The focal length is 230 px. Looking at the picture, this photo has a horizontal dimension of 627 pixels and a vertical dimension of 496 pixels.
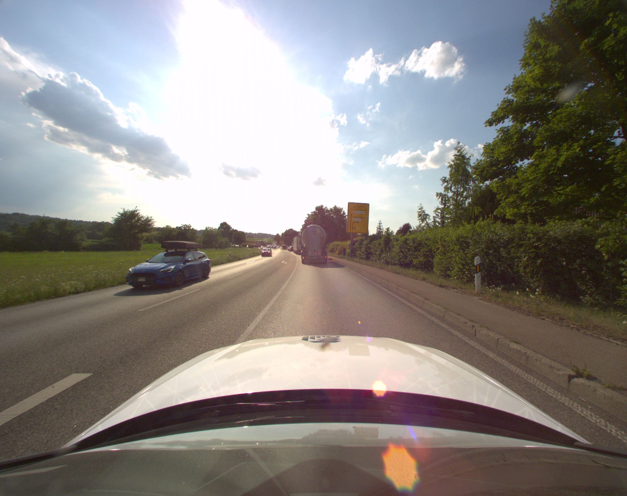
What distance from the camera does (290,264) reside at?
23044 mm

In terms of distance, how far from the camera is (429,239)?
476 inches

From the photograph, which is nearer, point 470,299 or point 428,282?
point 470,299

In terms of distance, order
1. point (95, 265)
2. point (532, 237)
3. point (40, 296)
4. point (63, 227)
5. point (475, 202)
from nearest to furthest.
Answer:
point (532, 237)
point (40, 296)
point (95, 265)
point (475, 202)
point (63, 227)

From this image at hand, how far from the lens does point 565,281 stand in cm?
545

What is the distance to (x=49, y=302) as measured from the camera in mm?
7023

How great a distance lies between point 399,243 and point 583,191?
840 centimetres

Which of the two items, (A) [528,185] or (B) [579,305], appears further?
(A) [528,185]

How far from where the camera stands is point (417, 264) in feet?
42.1

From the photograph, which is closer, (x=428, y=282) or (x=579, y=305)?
(x=579, y=305)

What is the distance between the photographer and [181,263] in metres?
10.2

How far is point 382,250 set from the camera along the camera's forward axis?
61.8ft

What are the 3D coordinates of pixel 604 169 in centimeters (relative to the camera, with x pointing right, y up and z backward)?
(766, 203, -628)

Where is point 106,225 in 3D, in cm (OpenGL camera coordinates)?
(-4431, 440, -4909)

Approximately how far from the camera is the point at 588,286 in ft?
16.7

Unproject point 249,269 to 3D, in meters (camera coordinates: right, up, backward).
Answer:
(-5.10, -1.67, -17.52)

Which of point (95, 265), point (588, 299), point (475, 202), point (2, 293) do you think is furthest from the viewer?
point (475, 202)

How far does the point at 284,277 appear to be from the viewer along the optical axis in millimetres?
12326

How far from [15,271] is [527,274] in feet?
67.8

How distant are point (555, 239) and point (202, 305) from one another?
30.4 feet

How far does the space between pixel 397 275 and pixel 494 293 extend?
5.24m

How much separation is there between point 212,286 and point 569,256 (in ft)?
36.4

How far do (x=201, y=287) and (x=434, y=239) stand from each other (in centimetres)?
1044
